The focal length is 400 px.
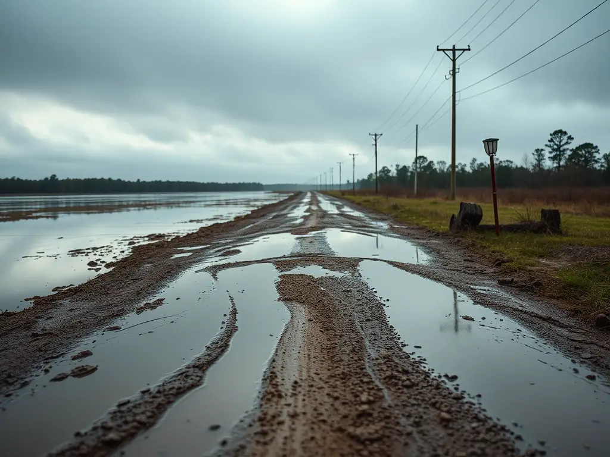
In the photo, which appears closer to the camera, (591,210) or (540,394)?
(540,394)

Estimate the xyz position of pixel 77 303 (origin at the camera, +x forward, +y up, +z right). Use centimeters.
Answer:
(648, -122, -367)

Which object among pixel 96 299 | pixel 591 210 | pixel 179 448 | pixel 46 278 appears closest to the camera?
pixel 179 448

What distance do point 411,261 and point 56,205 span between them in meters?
50.8

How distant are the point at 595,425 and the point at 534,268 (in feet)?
17.9

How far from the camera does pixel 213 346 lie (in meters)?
4.36

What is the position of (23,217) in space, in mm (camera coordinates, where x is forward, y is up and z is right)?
(29000, 798, -20374)

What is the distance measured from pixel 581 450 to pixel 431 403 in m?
0.95

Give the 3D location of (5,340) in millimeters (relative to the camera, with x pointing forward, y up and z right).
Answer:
(4859, -1355, -3631)

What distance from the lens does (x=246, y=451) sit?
8.33 feet

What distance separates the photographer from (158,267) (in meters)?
9.20

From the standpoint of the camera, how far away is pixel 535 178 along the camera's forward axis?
53438 millimetres

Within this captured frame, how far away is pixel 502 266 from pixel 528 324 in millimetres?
3486

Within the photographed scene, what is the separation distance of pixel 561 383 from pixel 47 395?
4418 millimetres

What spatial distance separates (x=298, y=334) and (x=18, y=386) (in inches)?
106

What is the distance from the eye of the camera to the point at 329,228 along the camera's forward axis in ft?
53.9

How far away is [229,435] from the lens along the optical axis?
273cm

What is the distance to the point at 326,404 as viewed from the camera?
3045mm

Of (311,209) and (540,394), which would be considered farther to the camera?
(311,209)

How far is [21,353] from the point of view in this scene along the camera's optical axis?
441 centimetres

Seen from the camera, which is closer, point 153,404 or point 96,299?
point 153,404

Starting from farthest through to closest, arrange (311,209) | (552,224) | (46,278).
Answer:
(311,209)
(552,224)
(46,278)

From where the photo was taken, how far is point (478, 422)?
282 centimetres
